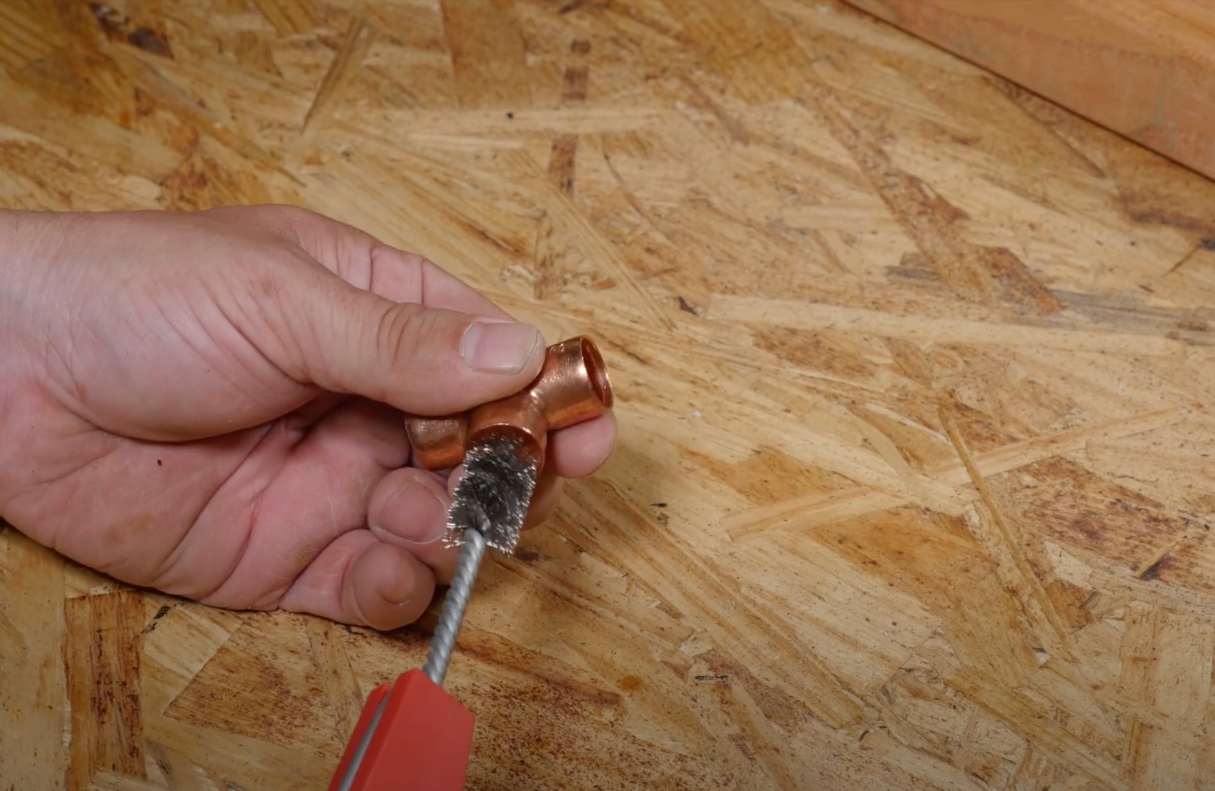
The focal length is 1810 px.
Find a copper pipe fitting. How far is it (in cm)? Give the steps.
Position in the image: (523, 410)
Edges: (416, 456), (605, 371)
Size in pixels = sqrt((605 - 416)**2 + (456 - 371)**2) = 207 px
Real size ~ 4.4 cm
Distance from the camera = focal length * real size / size in pixels = 1810 * 4.4 / 207 = 38.5 cm
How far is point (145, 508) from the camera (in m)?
0.407
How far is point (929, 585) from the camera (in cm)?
42.7
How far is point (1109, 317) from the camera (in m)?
0.493
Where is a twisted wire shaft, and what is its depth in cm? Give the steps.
Position in the image: (455, 605)
Edges: (431, 680), (479, 530)
Size in pixels = sqrt((479 - 431)**2 + (680 - 530)**2) = 157 px
Real size ~ 3.1 cm
Distance from the camera = focal length * real size / size in pixels = 1810 * 3.1 / 157 = 35.7 cm
